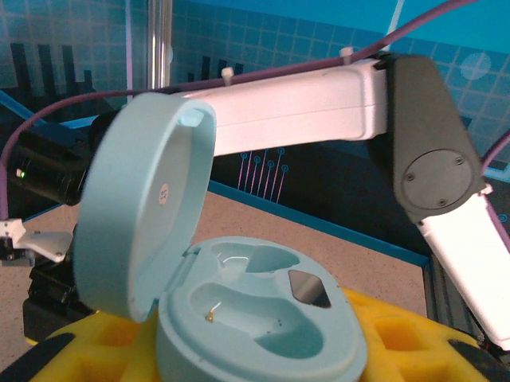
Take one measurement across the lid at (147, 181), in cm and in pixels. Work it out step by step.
Real size ~ 4.0 cm
Opposite edges: (108, 312), (173, 95)
Size in pixels = sqrt((173 - 108)**2 + (312 - 95)**2) = 227 px
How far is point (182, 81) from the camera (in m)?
0.765
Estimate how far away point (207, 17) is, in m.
0.679
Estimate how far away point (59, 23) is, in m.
0.533
